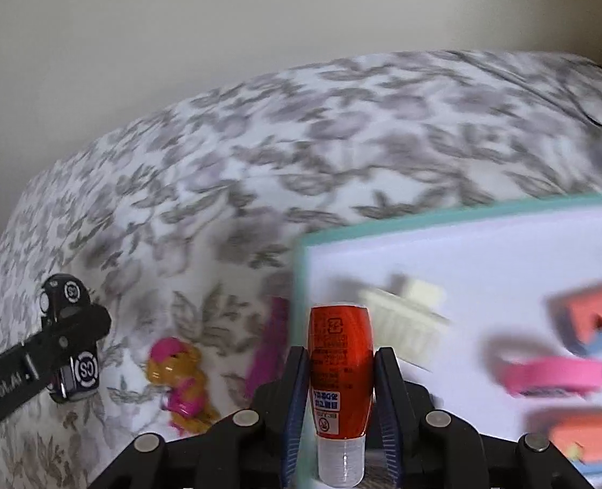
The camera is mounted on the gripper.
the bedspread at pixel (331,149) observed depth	12.5 inches.
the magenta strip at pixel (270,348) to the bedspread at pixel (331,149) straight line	7.7 inches.
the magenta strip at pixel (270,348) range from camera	9.0 inches.
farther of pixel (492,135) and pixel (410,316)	Pixel (492,135).
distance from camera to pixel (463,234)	9.0 inches.
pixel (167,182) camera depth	15.1 inches.
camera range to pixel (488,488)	1.7 inches.
